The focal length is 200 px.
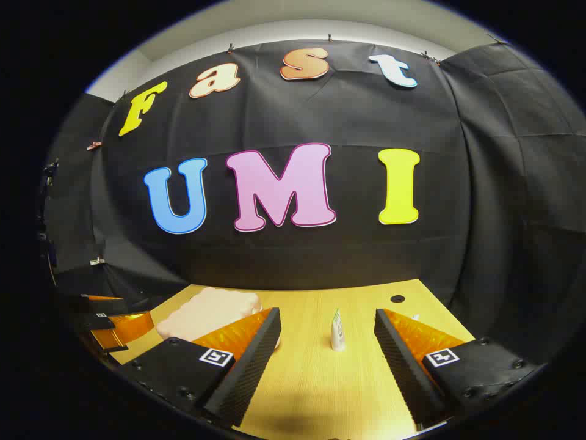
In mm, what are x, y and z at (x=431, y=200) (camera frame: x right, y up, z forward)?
(510, 90, 596)

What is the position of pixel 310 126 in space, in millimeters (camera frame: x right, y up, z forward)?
(47, 354, 592)

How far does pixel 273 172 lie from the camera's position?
2.043 ft

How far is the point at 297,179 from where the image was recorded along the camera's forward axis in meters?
0.619

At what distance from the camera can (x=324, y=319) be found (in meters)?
0.549

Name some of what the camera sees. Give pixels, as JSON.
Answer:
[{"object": "suitcase", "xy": [207, 311]}]

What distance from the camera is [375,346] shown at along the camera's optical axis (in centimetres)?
37.4

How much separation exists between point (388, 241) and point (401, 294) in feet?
0.783

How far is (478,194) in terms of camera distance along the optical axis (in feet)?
1.732

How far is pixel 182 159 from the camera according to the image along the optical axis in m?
0.641

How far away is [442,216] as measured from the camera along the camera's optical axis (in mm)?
601

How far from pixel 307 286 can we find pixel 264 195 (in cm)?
42.6

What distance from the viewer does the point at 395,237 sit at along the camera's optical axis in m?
0.639

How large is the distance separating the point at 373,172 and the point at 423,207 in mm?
246

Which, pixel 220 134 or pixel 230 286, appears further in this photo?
pixel 230 286

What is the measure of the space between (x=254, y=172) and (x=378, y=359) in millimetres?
711

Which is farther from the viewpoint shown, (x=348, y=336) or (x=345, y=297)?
(x=345, y=297)
